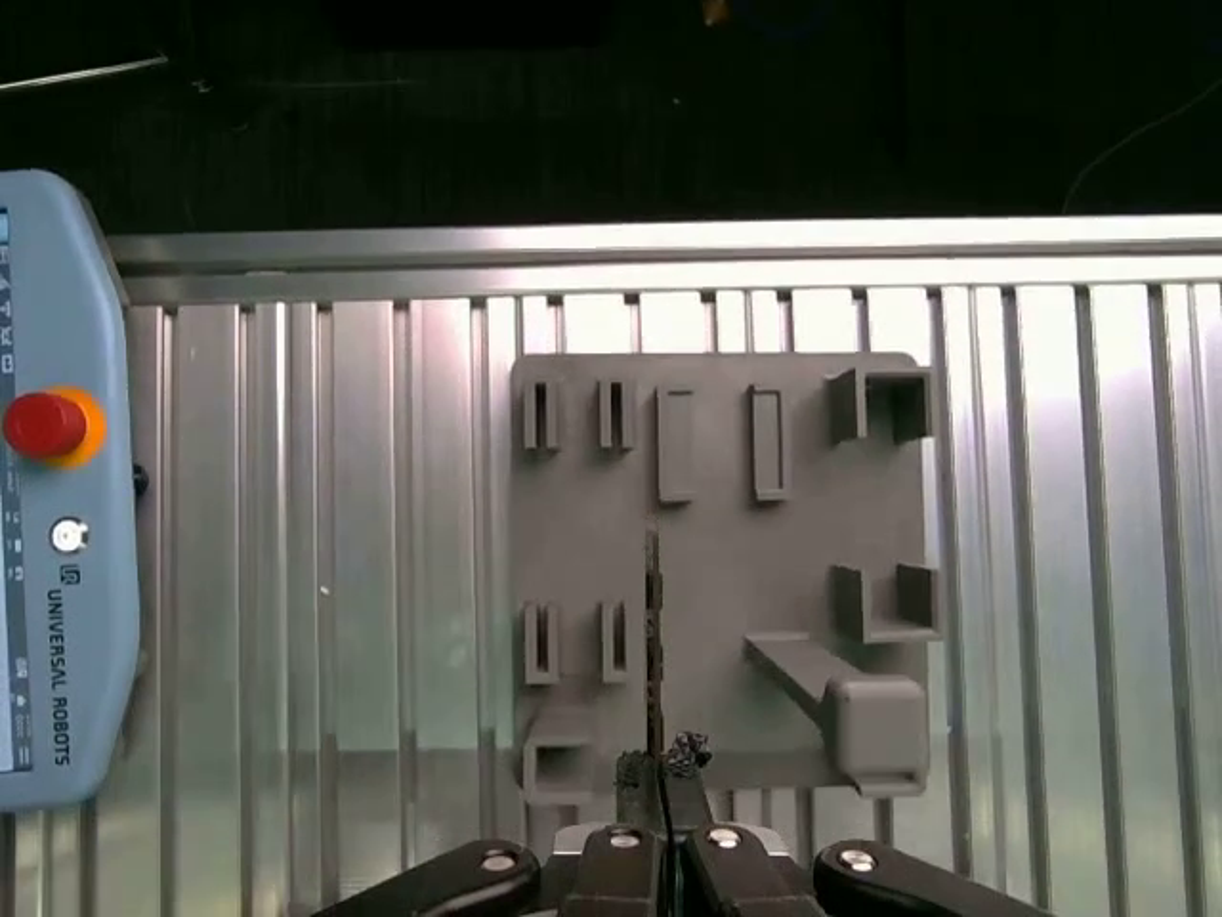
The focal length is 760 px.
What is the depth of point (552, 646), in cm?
35.1
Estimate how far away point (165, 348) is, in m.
0.387
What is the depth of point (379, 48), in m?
1.191
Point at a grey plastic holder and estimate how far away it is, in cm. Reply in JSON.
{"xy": [770, 467], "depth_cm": 37.2}
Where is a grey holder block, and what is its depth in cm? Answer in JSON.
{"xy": [902, 612], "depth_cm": 37.0}
